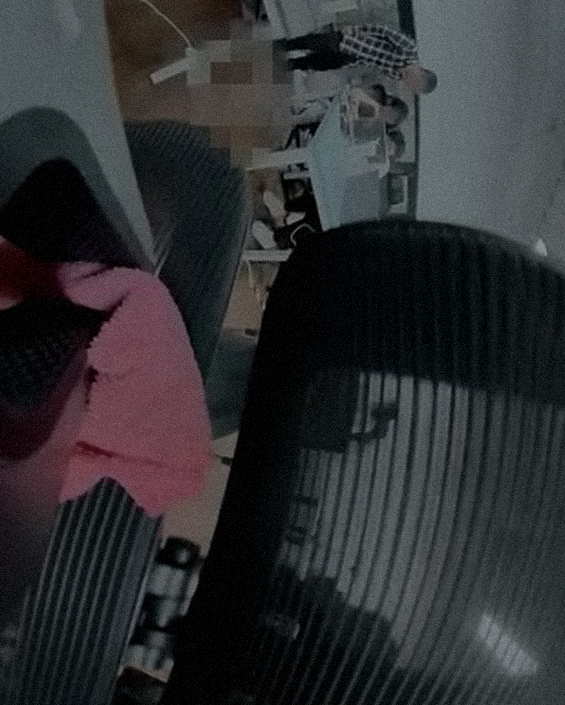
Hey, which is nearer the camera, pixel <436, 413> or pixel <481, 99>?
Pixel <436, 413>.

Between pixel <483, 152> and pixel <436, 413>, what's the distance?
Approx. 12.6 feet.

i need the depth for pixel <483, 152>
Approx. 7.2 feet.

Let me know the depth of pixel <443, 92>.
Approx. 6.0 feet.

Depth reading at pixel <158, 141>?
Approx. 0.4 feet.

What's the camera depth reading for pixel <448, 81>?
Approx. 5.6 feet.

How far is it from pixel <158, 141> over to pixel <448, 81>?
Approx. 11.4 feet.

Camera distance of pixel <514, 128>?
Approx. 6.0 feet.

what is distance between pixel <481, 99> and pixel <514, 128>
Approx. 1.7 feet.

